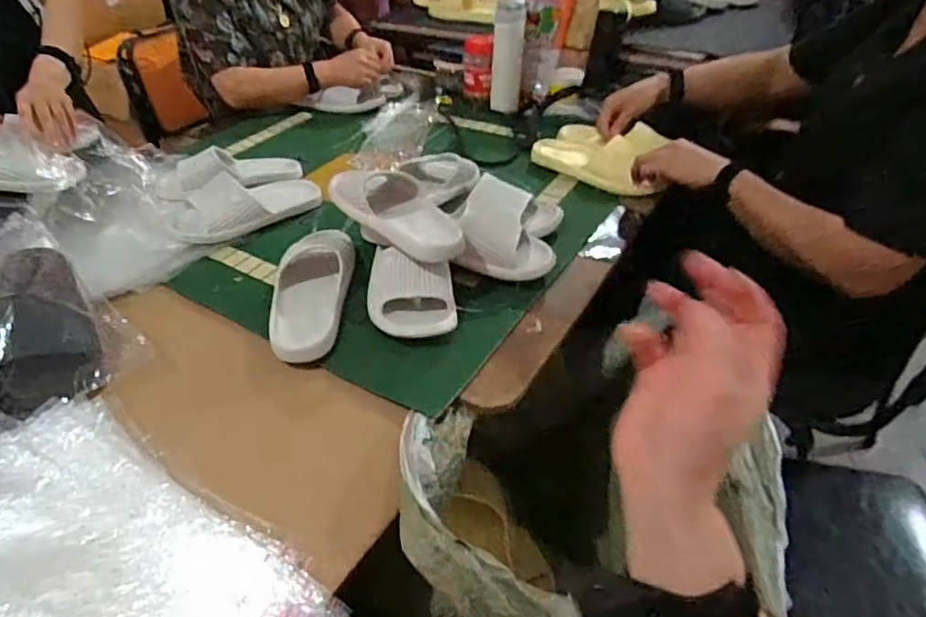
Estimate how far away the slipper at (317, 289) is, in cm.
79.4
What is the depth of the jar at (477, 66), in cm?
138.7
